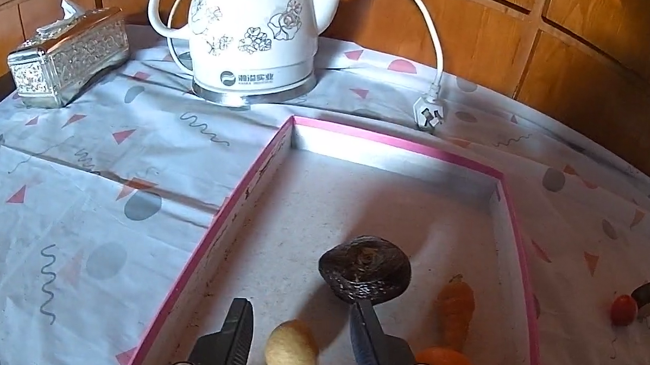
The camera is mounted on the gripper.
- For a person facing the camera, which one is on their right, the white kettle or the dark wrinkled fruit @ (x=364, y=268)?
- the white kettle
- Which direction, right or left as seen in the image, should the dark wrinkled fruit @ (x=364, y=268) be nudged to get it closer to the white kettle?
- left
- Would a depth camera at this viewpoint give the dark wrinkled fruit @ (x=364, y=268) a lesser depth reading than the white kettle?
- yes
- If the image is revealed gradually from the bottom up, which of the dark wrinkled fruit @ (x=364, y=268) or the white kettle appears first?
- the dark wrinkled fruit
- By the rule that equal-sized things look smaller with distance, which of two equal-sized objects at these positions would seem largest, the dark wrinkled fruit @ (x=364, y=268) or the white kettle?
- the dark wrinkled fruit
